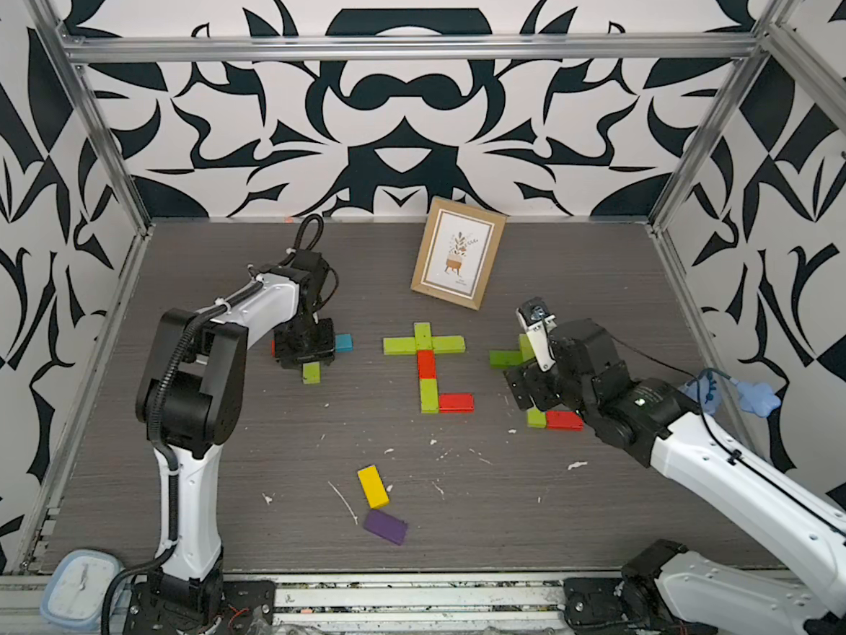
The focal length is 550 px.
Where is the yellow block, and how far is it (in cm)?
(372, 483), 85.9 cm
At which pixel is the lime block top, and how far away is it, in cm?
(398, 346), 101.1 cm
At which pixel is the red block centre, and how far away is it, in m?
(426, 361), 1.012 m
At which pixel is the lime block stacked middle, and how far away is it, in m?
(423, 333), 1.027 m
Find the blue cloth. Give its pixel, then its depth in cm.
(704, 389), 86.3 cm
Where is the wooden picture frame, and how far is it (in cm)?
(460, 249), 105.5 cm
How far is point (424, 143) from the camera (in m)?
1.127
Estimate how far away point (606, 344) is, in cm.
61.0
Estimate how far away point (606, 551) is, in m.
0.826
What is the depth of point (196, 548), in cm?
62.7
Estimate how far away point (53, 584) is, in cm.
75.1
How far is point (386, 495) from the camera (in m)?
0.848
